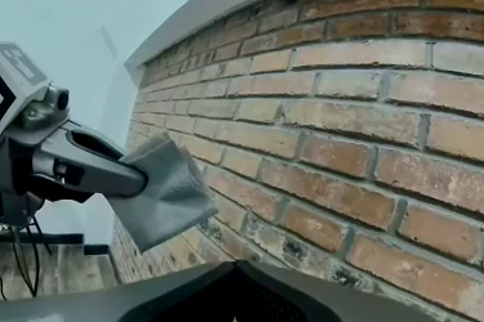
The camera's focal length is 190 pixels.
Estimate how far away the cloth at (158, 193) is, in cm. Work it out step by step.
Actual span: about 9.5 cm
Endpoints: (135, 150), (179, 232)
Span in pixels = sqrt((179 - 135)^2 + (232 - 150)^2) = 93 px
Depth = focal length * actual span / span in pixels = 190 * 9.5 / 93 = 19.4 cm
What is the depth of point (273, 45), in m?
0.398
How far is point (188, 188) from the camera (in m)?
0.189
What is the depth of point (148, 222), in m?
0.185
